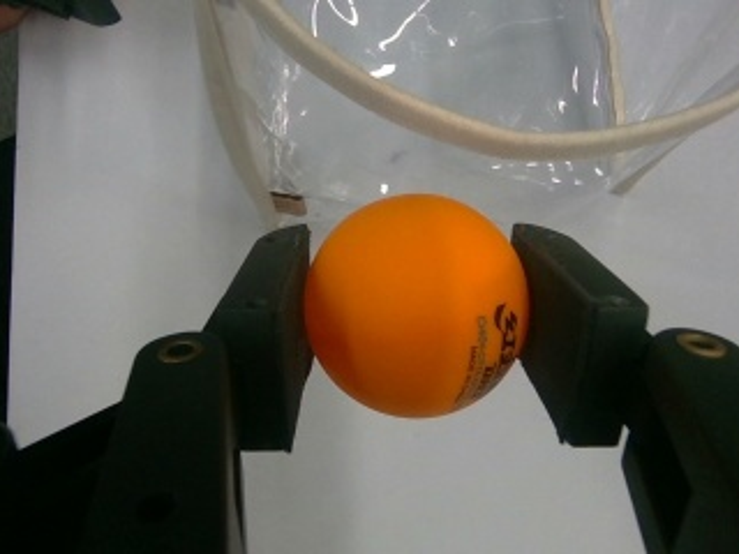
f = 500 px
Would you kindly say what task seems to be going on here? The gripper is holding an orange ball near a clear bag, perhaps to put it in or after taking it out.
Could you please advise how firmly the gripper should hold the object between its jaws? Gently, to avoid denting it.
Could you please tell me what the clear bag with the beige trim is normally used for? Holding or carrying items.
For my depth test, please say which of the spot at (474, 511) and the orange ping-pong ball at pixel (412, 308) is the farther object. the spot at (474, 511)
